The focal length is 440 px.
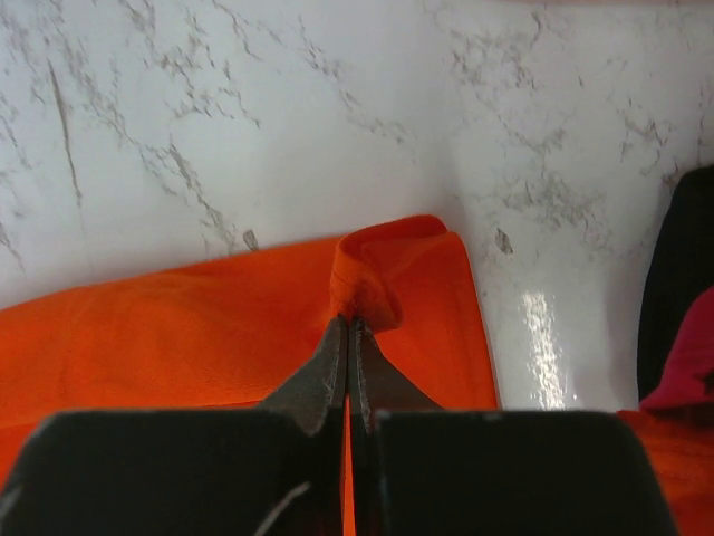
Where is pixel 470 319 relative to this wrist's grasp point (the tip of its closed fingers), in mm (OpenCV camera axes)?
(55, 3, 51)

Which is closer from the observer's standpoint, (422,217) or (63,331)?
(422,217)

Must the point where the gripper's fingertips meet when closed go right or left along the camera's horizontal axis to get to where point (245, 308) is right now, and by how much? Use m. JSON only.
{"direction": "left", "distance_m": 0.053}

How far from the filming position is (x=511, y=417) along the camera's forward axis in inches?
1.34

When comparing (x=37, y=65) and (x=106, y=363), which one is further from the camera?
(x=37, y=65)

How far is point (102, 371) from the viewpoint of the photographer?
21.9 centimetres

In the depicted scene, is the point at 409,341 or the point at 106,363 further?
the point at 106,363

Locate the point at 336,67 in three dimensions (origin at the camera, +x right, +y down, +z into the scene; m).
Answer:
(-0.009, -0.099, 0.214)

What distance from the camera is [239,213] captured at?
0.769 ft

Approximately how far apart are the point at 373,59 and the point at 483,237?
10.0cm

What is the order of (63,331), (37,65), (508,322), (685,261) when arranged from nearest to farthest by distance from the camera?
1. (685,261)
2. (508,322)
3. (63,331)
4. (37,65)

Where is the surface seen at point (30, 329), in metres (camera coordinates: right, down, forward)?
(-0.178, 0.033, 0.236)

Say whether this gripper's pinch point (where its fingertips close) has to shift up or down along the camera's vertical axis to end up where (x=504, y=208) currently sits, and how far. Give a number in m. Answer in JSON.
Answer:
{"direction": "up", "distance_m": 0.048}

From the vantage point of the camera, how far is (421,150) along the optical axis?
20.6 cm

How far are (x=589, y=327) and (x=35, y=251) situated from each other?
1.058ft

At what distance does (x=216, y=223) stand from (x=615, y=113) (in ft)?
0.650

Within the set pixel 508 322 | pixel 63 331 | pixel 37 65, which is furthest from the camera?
pixel 37 65

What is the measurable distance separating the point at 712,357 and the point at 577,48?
0.435 ft

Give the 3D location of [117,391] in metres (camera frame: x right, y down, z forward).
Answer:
(-0.118, 0.061, 0.215)

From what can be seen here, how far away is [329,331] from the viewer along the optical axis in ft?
0.431

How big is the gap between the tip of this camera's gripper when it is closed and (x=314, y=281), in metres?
0.070

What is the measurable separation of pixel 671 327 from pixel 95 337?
0.874 ft

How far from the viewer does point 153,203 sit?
0.249 metres

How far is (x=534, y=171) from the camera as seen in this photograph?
0.632 feet

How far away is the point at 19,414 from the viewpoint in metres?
0.227

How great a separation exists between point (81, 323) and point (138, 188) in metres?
0.081

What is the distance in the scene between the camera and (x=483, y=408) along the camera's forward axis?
0.199 m
